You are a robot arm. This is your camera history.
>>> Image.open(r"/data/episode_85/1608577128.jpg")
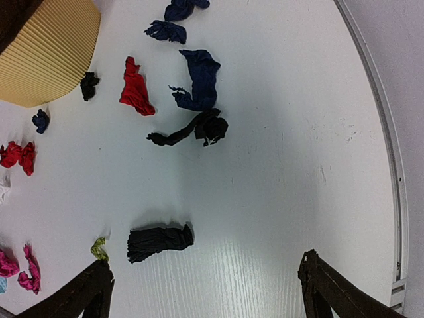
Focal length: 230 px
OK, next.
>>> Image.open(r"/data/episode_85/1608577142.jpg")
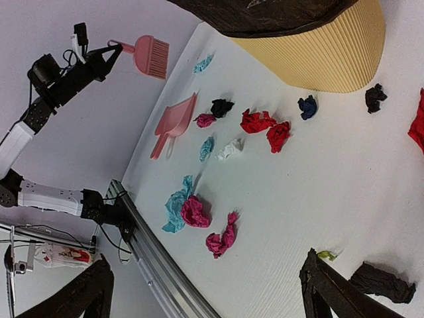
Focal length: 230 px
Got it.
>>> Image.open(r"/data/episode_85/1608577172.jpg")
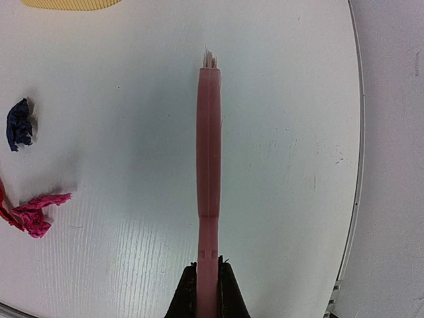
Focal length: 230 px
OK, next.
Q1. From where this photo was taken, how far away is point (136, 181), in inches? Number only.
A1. 9.3

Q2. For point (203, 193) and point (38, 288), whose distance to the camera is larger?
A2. point (38, 288)

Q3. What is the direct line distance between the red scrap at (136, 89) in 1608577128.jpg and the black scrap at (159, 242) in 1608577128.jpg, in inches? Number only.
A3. 7.4

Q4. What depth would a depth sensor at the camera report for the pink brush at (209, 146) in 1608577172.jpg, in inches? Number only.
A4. 3.4

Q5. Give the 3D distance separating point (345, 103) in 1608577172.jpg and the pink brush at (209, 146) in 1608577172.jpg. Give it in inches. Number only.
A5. 12.8

